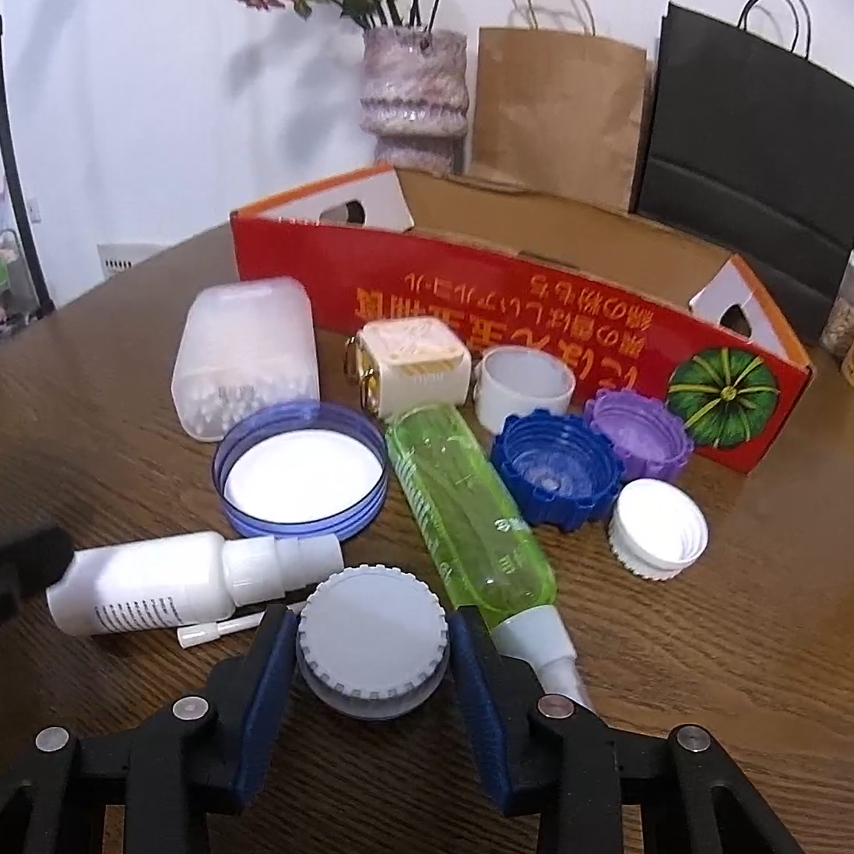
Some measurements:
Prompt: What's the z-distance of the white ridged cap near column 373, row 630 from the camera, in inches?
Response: About 4.4 inches.

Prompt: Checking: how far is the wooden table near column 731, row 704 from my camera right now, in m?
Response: 0.120 metres from the camera.

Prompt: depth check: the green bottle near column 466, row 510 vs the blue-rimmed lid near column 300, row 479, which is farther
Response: The blue-rimmed lid sits farther back.

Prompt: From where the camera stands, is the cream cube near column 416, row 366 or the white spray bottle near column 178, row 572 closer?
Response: Going with the white spray bottle.

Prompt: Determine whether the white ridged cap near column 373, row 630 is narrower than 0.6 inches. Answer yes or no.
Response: no

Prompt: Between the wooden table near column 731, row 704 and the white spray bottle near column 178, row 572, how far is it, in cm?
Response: Just about 19.0 centimetres.

